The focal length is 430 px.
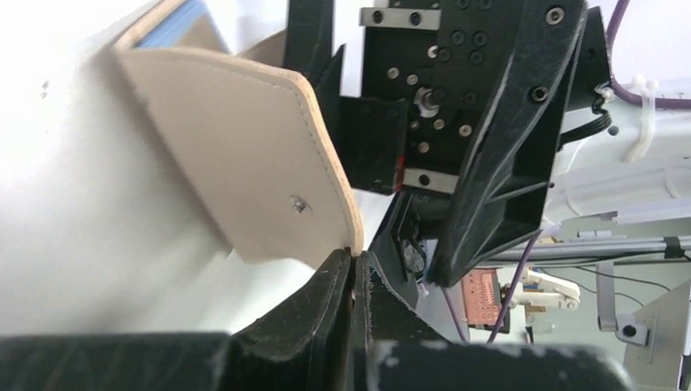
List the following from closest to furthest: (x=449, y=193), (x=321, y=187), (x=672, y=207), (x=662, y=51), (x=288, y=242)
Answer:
(x=321, y=187)
(x=288, y=242)
(x=449, y=193)
(x=672, y=207)
(x=662, y=51)

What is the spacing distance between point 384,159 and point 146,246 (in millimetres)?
121

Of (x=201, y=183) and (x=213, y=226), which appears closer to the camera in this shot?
(x=201, y=183)

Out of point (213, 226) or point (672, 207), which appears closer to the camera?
point (213, 226)

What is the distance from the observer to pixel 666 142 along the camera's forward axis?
0.989 ft

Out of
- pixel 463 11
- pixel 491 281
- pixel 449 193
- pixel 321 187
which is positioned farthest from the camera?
pixel 491 281

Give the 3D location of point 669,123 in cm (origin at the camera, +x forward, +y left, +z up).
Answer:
(29.3, -23.0, 5.1)

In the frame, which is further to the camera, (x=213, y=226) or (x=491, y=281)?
(x=491, y=281)

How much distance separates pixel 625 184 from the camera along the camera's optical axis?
39.2 cm

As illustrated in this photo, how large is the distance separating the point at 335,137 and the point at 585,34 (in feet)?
0.495

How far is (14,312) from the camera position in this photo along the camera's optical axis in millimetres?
122

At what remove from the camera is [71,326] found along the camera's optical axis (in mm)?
136

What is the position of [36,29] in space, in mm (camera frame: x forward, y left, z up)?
(137, 93, 50)

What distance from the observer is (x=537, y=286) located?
4.965 feet

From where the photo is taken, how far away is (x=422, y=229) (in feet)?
1.775

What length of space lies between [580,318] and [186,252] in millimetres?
3223

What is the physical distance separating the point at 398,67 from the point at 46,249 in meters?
0.171

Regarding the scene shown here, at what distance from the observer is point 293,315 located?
3.44 inches

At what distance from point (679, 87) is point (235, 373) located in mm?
374

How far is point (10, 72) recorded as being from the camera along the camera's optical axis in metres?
0.129

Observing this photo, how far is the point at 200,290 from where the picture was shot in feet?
0.622

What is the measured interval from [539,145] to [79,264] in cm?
18.0

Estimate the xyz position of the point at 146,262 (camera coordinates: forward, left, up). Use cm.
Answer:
(16.5, 7.4, -2.5)
